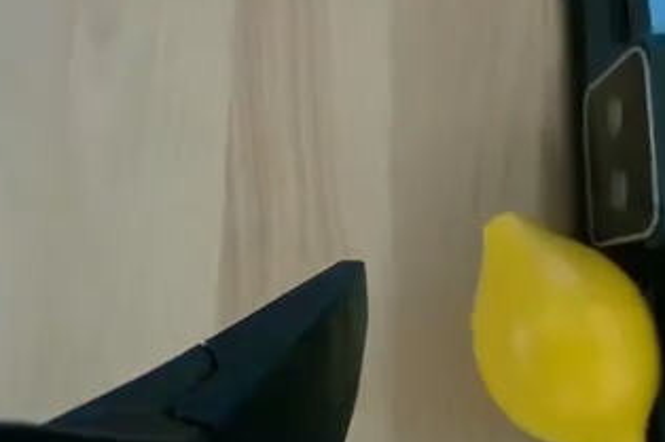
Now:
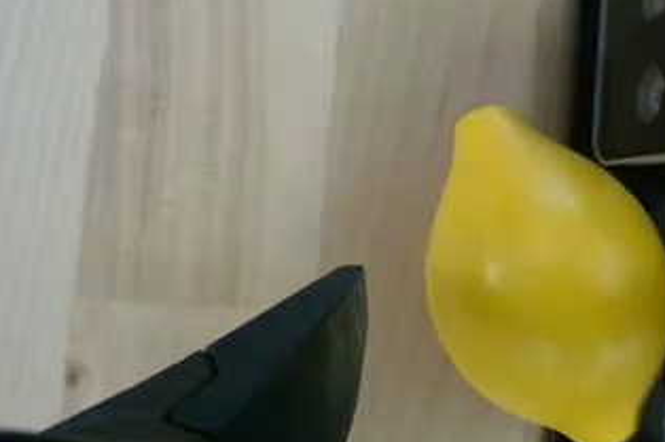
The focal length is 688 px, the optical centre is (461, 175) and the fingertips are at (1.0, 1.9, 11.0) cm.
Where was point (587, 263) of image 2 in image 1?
[589, 323]
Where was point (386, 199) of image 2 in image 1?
[438, 288]
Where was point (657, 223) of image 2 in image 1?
[642, 287]
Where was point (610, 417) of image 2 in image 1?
[624, 441]
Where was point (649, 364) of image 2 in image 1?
[646, 397]
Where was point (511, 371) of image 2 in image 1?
[543, 410]
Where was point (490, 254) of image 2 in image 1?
[517, 323]
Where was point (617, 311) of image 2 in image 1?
[615, 358]
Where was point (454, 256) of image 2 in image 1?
[490, 327]
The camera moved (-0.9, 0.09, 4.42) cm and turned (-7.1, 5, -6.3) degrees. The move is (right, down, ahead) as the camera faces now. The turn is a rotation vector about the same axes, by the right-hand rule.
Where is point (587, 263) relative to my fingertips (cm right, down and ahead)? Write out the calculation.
Match in image 1: (589, 323)
Lens distortion: small
With the camera's turn undone = (589, 323) rotated by (7.1, -5, 6.3) degrees = (514, 244)
Parallax in x = 514 - 587 = -73 px
Pixels from centre = 514 - 461 = 53 px
Depth = (focal length × move right - pixels from centre × move ahead) / parallax = (688 × (-0.9) - 53 × 4.42) / (-73) = (-619.2 - 234.26) / (-73) = -853.46 / (-73) = 11.7 cm
Right of the camera = (x - centre x) × depth / focal length = (587 - 461) × 11.7 / 688 = 2.1 cm
Down from the camera = (y - centre y) × depth / focal length = (263 - 175) × 11.7 / 688 = 1.5 cm
From the fingertips = (right, down, depth) - fingertips = (2.1, 1.5, 11.7) - (1.0, 1.9, 11.0) = (1.1, -0.4, 0.7) cm
Would the fingertips close on that exact spot? maybe
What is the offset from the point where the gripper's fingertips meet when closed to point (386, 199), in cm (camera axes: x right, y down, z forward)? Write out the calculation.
Match in image 1: (438, 288)
Lens distortion: small, but the shift is too small to rely on once the turn is undone
Depth ≈ 14.5 cm
Right of the camera = (x - centre x) × depth / focal length = (386 - 461) × 14.5 / 688 = -1.6 cm
Down from the camera = (y - centre y) × depth / focal length = (199 - 175) × 14.5 / 688 = 0.5 cm
From the fingertips = (right, down, depth) - fingertips = (-1.6, 0.5, 14.5) - (1.0, 1.9, 11.0) = (-2.6, -1.4, 3.5) cm
Would the fingertips close on that exact spot? no
